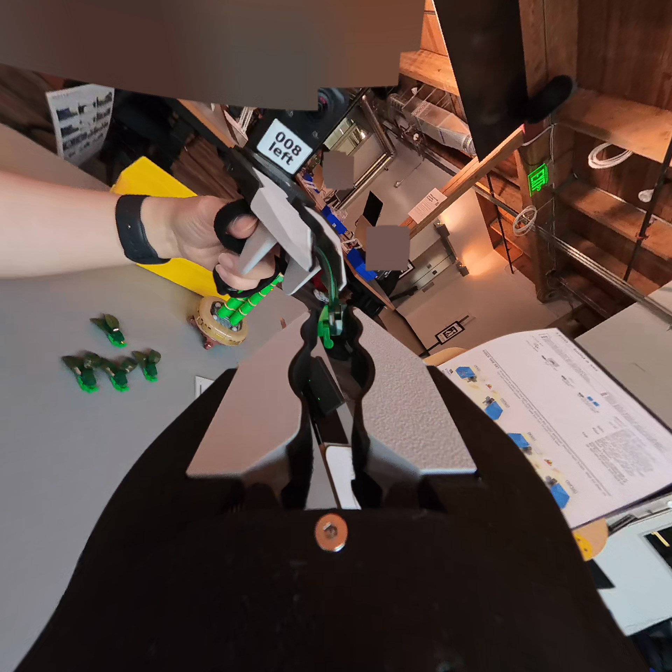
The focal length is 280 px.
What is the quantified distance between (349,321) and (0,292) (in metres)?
0.423

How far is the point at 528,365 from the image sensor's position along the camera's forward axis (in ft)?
1.648

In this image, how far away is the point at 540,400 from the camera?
1.518ft

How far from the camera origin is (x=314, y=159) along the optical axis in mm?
3944

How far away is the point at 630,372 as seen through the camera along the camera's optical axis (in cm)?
340.5

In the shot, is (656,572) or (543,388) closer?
(543,388)

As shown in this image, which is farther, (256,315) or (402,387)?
(256,315)

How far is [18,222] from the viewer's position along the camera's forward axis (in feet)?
0.812

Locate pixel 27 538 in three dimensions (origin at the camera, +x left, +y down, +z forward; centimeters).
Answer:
(24.1, 15.8, 22.0)

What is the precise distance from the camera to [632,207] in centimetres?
334.6

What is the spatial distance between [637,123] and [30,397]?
13.754 feet

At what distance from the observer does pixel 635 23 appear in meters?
2.167

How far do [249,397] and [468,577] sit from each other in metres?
0.064

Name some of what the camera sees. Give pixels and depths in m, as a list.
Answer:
- green exit sign [537,179]: 3.533 m

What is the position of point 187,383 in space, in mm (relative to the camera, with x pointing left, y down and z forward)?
(223, 72, 424)

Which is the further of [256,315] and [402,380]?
[256,315]

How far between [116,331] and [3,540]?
0.749 ft

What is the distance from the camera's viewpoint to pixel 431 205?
137.77 inches
